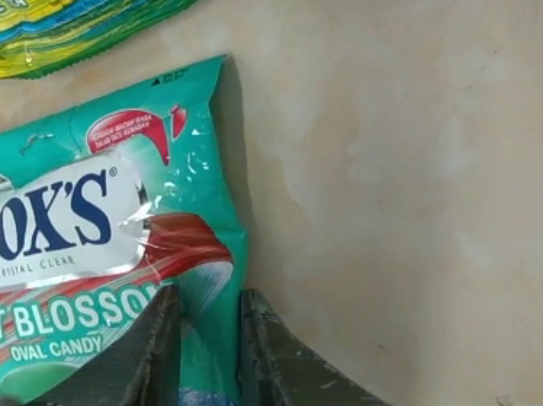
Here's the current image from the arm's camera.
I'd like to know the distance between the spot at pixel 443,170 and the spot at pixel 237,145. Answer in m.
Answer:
My estimate is 0.054 metres.
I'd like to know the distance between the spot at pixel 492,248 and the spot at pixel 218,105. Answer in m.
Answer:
My estimate is 0.078 metres.
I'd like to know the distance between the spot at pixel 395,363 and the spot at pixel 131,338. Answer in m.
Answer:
My estimate is 0.064 metres.
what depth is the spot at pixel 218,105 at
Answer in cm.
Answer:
Somewhere near 15.6 centimetres.
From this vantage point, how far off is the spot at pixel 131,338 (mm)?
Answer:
Roughly 105 millimetres from the viewpoint.
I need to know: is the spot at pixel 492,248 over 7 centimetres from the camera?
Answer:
yes
